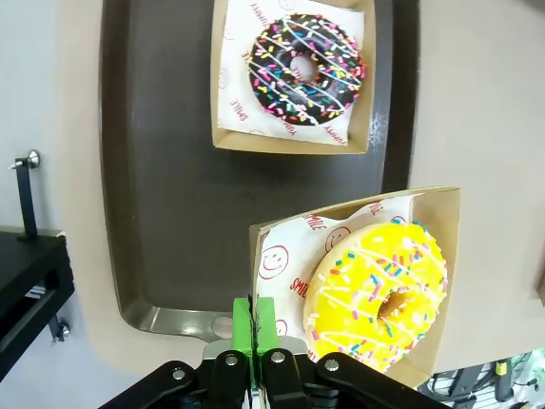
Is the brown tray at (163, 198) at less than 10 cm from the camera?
Nope
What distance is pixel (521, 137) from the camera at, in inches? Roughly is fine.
13
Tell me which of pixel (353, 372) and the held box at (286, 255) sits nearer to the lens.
pixel (353, 372)
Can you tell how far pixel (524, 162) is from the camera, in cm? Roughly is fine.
33
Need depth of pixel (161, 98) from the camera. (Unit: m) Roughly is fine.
0.30
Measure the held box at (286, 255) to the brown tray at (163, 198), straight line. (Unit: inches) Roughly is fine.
8
